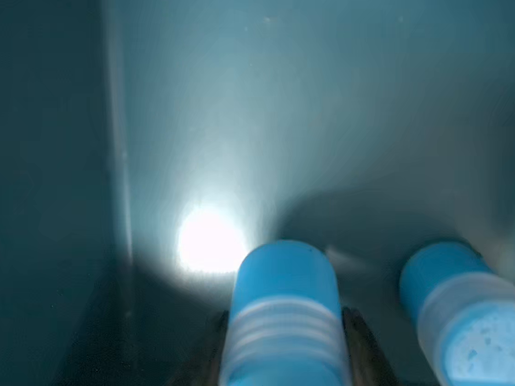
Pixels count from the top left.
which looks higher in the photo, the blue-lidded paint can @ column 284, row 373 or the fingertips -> the fingertips
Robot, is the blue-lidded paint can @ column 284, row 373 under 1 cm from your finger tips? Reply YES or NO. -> NO
